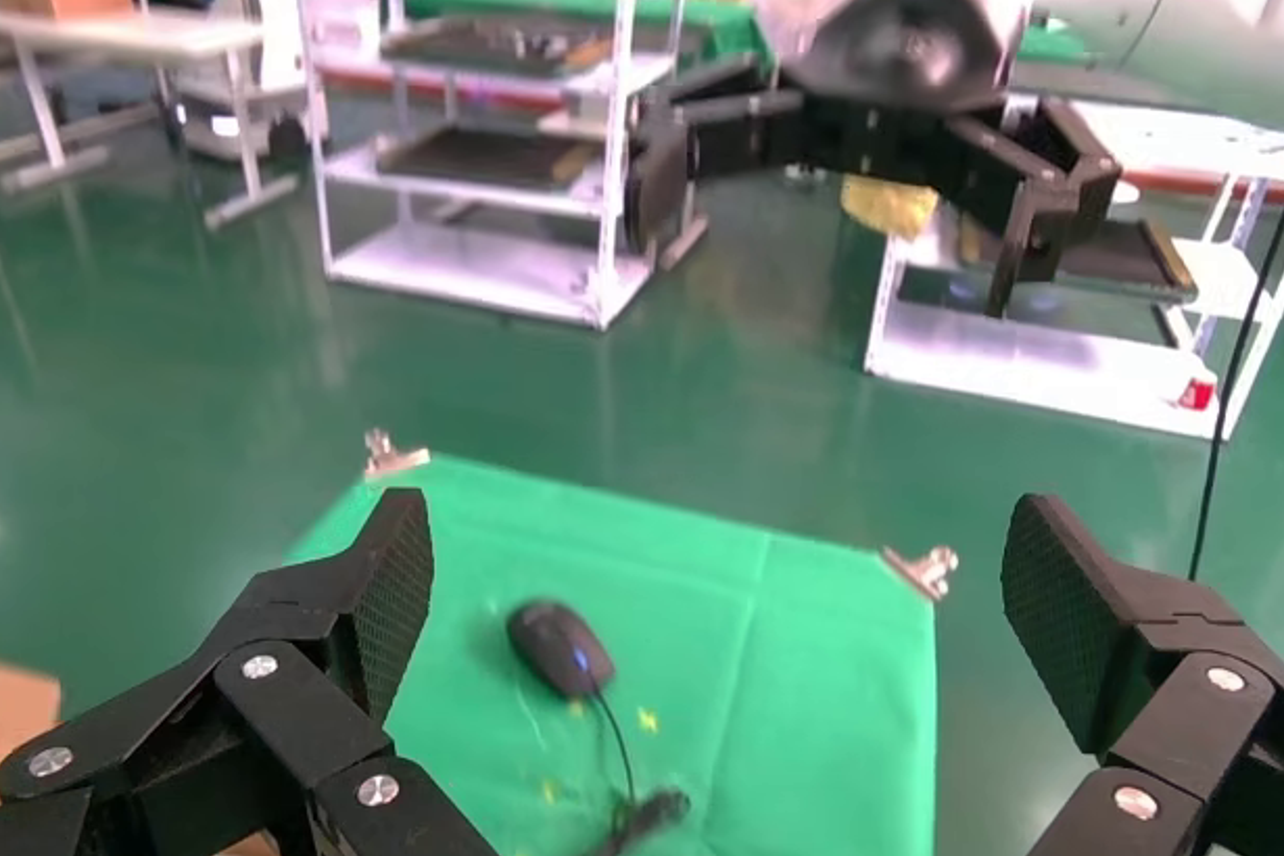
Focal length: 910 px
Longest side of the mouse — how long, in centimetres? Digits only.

9.4

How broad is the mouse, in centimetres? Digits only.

5.7

